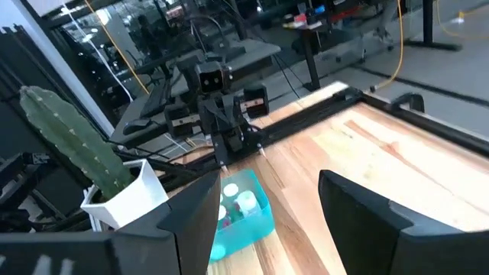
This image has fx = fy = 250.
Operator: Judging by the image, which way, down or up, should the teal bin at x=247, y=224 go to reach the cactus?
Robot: up
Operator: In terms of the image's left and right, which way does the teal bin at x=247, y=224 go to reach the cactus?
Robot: left
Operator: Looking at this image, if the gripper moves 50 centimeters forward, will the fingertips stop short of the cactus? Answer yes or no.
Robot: No.
